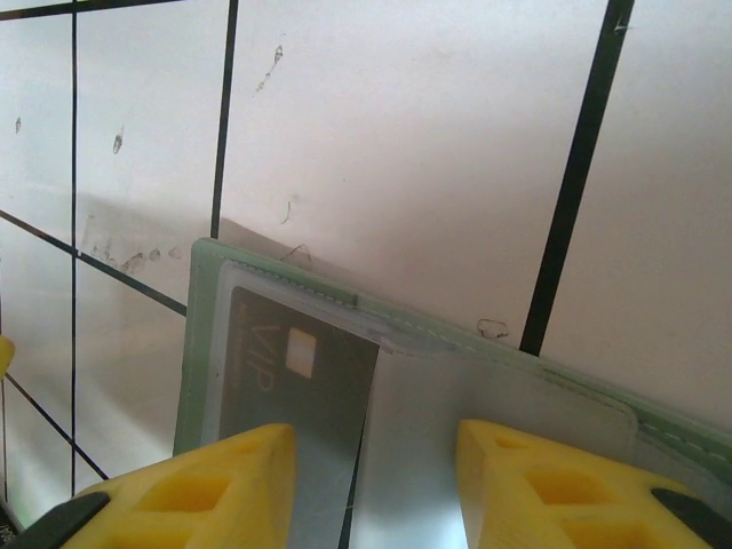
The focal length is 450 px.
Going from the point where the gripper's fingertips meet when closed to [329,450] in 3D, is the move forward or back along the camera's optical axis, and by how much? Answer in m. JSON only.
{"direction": "forward", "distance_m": 0.017}

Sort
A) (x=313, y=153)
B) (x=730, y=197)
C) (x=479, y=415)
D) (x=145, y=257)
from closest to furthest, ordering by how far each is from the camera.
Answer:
(x=730, y=197)
(x=479, y=415)
(x=313, y=153)
(x=145, y=257)

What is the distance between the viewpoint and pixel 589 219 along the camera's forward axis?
0.08 metres

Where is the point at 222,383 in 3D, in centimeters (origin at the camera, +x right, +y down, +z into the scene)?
(-4.2, 3.1, 13.2)

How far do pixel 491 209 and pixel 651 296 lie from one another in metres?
0.03

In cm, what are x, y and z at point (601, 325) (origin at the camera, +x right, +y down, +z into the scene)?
(4.2, 0.8, 8.0)

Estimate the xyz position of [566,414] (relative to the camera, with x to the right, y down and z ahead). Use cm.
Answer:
(3.6, 2.4, 8.1)

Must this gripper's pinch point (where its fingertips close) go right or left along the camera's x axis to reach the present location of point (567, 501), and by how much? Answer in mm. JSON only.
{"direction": "right", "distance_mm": 30}

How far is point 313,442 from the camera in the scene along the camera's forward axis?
11.3 centimetres

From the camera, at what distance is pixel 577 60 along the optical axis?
0.08 metres

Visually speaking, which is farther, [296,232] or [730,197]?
[296,232]

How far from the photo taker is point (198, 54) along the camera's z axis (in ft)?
0.45

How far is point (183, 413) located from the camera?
146 millimetres

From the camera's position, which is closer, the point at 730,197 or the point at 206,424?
the point at 730,197

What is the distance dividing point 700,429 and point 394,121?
8.1cm

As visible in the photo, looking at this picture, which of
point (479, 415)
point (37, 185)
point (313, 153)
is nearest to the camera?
point (479, 415)

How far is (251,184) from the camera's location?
0.13m

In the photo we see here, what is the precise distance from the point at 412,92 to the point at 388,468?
8.2cm

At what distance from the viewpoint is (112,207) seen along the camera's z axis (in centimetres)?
17.7

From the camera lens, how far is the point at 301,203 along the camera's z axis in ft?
0.39

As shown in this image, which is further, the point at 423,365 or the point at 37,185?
the point at 37,185

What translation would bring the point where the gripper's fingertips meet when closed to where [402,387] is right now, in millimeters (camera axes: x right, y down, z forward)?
(6, -12, 2)

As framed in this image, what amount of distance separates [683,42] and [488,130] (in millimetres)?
32

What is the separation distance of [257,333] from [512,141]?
78mm

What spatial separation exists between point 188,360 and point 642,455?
12.2cm

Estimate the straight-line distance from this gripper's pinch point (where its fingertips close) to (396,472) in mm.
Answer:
10

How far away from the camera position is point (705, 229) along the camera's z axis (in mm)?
70
